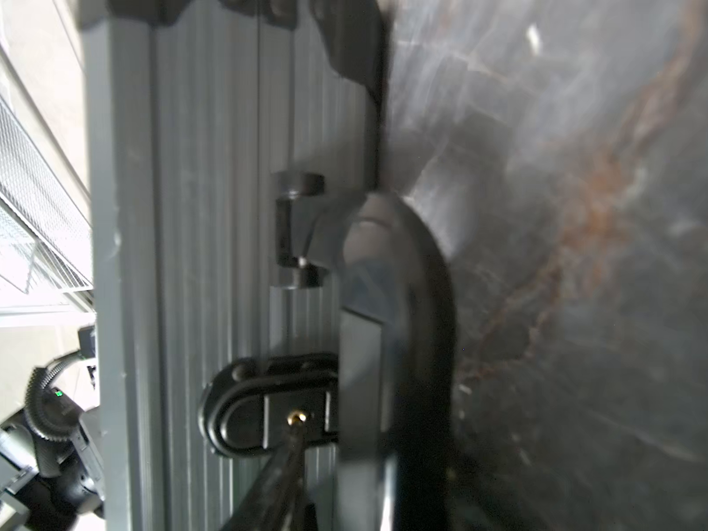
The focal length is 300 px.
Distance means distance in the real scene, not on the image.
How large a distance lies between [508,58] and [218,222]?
0.300ft

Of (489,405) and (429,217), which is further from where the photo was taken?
(429,217)

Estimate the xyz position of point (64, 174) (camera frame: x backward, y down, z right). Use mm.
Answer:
(-459, -125, -427)

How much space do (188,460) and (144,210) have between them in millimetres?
78

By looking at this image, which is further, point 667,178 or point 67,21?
point 67,21

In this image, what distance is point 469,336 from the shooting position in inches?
3.15

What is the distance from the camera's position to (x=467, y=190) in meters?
0.08

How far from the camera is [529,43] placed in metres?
0.06

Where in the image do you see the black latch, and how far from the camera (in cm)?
(267, 404), 10.0 cm

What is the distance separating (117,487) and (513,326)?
130mm

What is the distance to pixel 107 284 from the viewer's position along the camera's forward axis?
94mm

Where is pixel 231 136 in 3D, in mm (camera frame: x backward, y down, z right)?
(-98, -39, -39)

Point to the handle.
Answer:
(414, 322)

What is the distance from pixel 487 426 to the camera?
74 millimetres

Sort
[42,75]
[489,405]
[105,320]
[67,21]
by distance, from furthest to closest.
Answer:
[42,75] > [67,21] > [105,320] > [489,405]

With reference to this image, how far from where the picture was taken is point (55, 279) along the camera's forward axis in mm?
597

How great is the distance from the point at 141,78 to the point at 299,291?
0.07 m

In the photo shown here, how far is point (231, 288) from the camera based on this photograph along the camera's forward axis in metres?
0.10

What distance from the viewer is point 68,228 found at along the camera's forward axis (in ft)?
1.76
